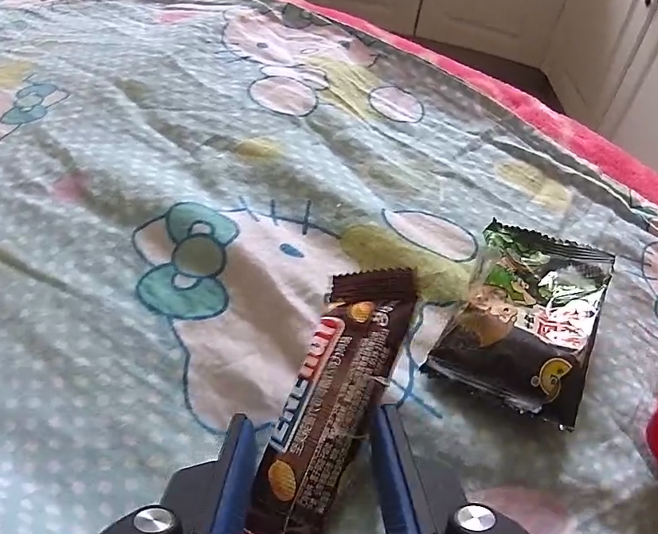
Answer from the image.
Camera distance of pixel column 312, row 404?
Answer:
~12 centimeters
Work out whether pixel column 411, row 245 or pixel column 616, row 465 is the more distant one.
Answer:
pixel column 411, row 245
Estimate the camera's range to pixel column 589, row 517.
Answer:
~12 centimeters
